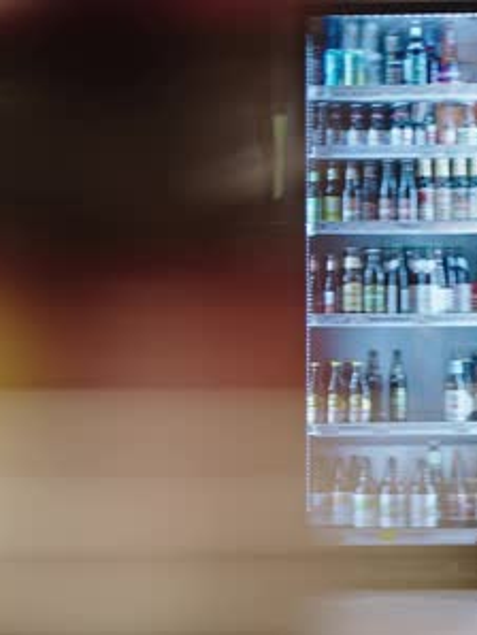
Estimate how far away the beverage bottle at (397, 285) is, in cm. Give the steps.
Opposite edges: (398, 249), (398, 314)
Physical size ≈ 29.0 cm
Size in pixels = 314 − 249 = 65 px
Focal length ≈ 1980 px
Depth = focal length × physical size ÷ size in pixels = 1980 × 29.0 ÷ 65 = 883.4 cm
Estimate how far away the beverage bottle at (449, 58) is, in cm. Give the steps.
Opposite edges: (451, 28), (448, 83)
Physical size ≈ 24.6 cm
Size in pixels = √((451 − 448)² + (83 − 28)²) = 55 px
Depth = focal length × physical size ÷ size in pixels = 1980 × 24.6 ÷ 55 = 885.6 cm
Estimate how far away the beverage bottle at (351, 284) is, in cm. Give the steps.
Opposite edges: (353, 248), (352, 313)
Physical size ≈ 29.2 cm
Size in pixels = √((353 − 352)² + (313 − 248)²) = 65 px
Depth = focal length × physical size ÷ size in pixels = 1980 × 29.2 ÷ 65 = 889.5 cm
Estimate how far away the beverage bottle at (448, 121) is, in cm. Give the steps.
Opposite edges: (448, 103), (448, 145)
Physical size ≈ 18.5 cm
Size in pixels = 145 − 103 = 42 px
Depth = focal length × physical size ÷ size in pixels = 1980 × 18.5 ÷ 42 = 872.1 cm
